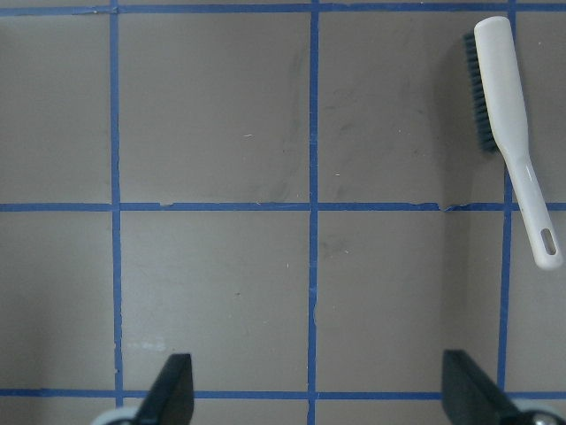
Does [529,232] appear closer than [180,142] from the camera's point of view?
Yes

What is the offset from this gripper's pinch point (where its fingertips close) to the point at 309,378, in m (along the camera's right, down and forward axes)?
(0.020, 0.149, 0.356)

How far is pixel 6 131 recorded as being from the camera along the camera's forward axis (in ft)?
1.648

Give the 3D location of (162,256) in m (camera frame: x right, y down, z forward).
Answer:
(-0.151, 0.053, 0.510)

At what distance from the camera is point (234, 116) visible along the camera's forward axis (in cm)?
49.8

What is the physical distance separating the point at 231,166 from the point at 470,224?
30.2 centimetres

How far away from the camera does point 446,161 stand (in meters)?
0.499

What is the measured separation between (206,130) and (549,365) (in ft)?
1.697

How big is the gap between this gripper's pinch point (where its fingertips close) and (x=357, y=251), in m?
0.355

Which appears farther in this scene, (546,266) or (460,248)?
(460,248)

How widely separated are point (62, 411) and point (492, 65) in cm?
65.9

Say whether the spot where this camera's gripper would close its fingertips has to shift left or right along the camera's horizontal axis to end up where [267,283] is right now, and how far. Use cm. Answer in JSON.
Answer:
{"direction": "left", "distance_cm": 3.3}

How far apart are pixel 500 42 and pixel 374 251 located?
0.268m

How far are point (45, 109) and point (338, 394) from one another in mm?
506

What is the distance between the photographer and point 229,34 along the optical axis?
49.2 cm

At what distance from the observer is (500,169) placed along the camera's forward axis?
19.62 inches

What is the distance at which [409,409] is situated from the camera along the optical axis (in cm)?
51.7

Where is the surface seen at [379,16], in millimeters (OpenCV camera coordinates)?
(114, -236, 489)

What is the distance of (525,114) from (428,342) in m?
0.289

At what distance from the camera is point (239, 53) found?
49.4 cm

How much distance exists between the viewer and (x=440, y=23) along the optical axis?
488 millimetres

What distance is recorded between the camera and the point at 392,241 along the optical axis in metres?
0.505

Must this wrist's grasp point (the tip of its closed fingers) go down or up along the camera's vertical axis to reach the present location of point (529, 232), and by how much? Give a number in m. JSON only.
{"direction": "up", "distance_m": 0.038}

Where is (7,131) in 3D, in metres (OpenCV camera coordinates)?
(-0.340, -0.101, 0.502)
